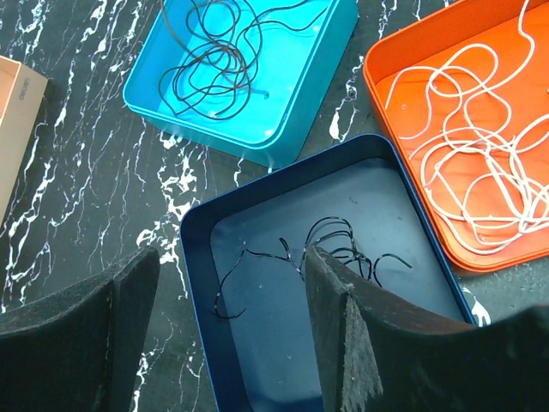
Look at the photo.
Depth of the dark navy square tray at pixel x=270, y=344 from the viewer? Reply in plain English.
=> The scene depth at the dark navy square tray at pixel x=270, y=344 is 0.318 meters.
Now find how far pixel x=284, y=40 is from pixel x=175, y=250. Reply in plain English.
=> A string stretched from pixel x=175, y=250 to pixel x=284, y=40 would measure 0.242 meters.
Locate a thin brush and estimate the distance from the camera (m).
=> I can't see the thin brush here.
